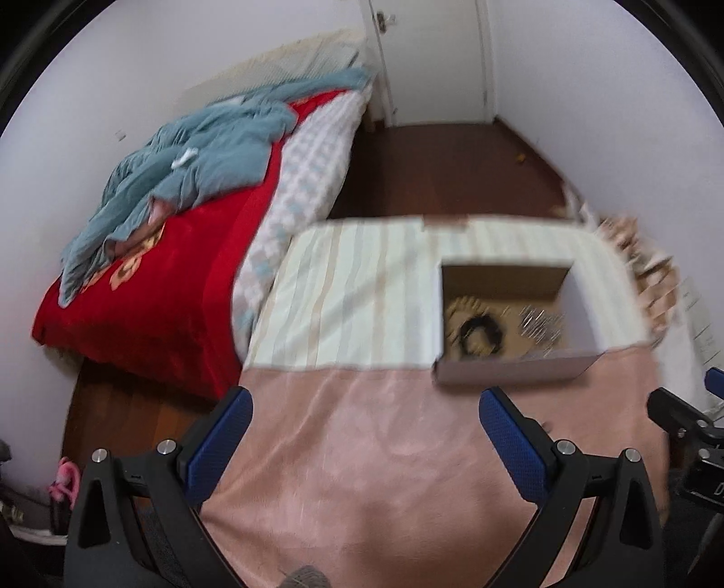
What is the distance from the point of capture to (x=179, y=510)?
0.039 metres

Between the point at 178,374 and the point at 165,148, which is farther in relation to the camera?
the point at 165,148

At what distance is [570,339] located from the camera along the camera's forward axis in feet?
0.897

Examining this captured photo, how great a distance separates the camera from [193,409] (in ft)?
2.619

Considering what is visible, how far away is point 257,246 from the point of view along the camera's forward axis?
44.5cm

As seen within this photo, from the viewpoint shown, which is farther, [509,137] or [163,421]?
[509,137]

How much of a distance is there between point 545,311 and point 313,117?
1.089 metres

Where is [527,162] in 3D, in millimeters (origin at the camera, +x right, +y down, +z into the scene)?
(1042, -924, 1370)

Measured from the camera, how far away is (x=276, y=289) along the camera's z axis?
42.0 cm

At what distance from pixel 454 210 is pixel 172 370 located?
1220 millimetres

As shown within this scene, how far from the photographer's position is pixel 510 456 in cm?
7.5

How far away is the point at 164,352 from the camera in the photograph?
461mm

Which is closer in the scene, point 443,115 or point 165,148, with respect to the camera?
point 165,148

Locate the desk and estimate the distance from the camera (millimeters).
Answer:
[362, 475], 247 millimeters

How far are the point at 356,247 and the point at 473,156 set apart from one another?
1504 mm

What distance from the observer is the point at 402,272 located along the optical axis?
39.1 cm

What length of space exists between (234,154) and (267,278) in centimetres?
41.3

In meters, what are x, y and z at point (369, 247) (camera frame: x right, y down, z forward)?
(0.007, -0.096, 0.438)
